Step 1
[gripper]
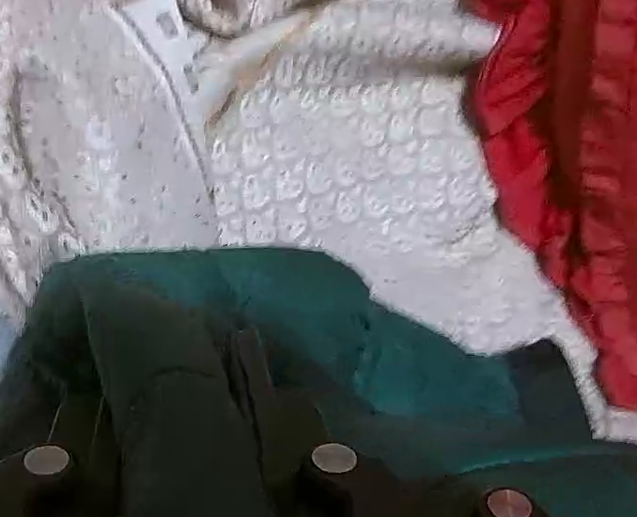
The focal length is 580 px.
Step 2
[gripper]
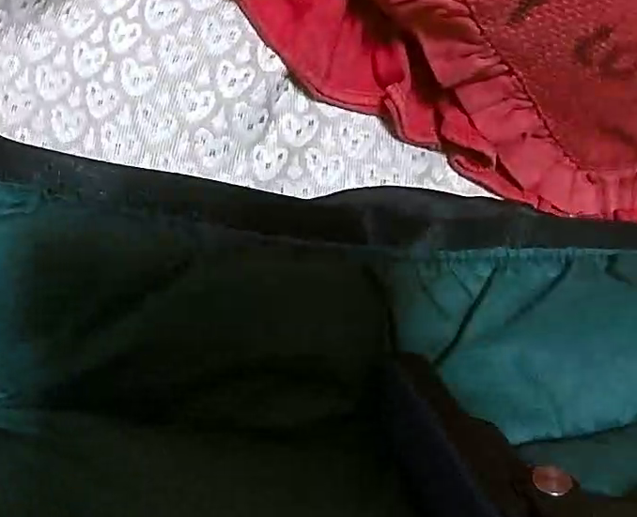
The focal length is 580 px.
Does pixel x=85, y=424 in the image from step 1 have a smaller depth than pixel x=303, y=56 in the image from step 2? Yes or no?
Yes.
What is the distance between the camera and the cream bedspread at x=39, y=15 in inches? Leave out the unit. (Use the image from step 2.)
6.3
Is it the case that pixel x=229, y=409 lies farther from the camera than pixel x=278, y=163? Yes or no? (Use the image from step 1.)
No.
